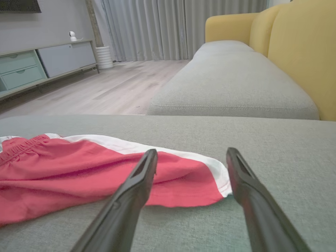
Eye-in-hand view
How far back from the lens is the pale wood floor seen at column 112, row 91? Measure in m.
2.038 m

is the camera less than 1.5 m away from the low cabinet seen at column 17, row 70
nope

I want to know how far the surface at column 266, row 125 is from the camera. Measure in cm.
31.4 cm

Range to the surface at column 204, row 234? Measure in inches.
5.7 in

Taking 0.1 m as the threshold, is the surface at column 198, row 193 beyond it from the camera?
yep

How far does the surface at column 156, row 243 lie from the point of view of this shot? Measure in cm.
14.6 cm

